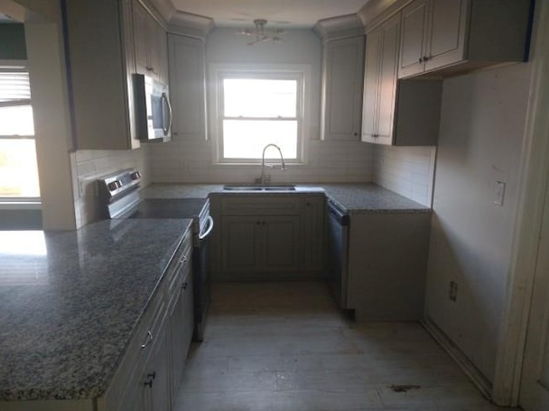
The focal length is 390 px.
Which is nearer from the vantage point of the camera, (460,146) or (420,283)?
(460,146)

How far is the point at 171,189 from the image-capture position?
12.0ft

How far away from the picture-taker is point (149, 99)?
8.12 ft

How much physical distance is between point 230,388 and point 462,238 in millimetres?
1647

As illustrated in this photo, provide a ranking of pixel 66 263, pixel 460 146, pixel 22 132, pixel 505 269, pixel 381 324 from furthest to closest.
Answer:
1. pixel 22 132
2. pixel 381 324
3. pixel 460 146
4. pixel 505 269
5. pixel 66 263

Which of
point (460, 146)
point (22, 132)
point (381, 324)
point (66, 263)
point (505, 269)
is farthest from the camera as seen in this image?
point (22, 132)

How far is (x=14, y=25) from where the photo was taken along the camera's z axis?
3.33 metres

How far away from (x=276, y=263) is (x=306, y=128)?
1.43 metres

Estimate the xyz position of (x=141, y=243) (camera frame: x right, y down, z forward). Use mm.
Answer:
(-668, 192, 1962)

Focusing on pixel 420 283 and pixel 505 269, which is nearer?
pixel 505 269

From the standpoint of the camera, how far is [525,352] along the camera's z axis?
6.59 ft

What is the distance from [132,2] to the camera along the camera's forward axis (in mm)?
2394

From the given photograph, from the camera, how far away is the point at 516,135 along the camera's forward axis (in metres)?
1.95

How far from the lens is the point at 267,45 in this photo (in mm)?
3897

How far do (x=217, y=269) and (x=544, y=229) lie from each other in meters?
2.57

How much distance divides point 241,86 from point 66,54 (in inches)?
82.1

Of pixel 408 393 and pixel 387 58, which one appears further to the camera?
pixel 387 58

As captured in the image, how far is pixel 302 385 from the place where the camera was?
2.21 metres

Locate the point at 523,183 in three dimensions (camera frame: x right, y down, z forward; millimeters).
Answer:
(1187, -105, 1894)

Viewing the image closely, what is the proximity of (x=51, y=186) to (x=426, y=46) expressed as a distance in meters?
2.30

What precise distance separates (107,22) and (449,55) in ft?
6.01

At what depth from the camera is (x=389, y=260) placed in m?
2.91

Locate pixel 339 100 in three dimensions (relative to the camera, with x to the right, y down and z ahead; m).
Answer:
(0.61, -0.99, 3.72)
